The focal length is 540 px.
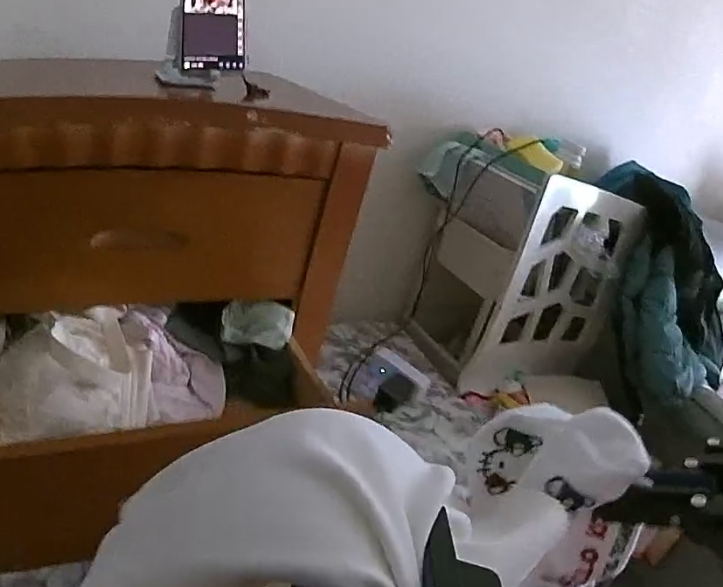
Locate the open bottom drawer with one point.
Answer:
(110, 432)

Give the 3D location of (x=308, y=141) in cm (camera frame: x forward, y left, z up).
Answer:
(53.1, 5.4, 15.6)

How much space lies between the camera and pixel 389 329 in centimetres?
118.6

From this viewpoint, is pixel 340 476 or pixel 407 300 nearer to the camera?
pixel 340 476

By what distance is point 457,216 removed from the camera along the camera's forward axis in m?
1.07

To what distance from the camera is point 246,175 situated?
1.720 feet

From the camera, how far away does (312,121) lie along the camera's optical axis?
0.51 m

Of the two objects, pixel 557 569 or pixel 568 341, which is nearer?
pixel 557 569

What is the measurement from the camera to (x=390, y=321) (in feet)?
4.01

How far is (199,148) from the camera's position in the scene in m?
0.48

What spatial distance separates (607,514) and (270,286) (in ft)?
1.53

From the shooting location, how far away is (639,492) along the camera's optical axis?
19.9cm

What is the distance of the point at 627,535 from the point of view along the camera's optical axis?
215 mm

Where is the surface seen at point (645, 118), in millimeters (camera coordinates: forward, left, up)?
(1307, -780, 526)

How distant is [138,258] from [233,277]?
11.0 centimetres

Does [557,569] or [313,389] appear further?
[313,389]

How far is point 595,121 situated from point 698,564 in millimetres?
1091

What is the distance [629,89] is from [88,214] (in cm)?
130.7
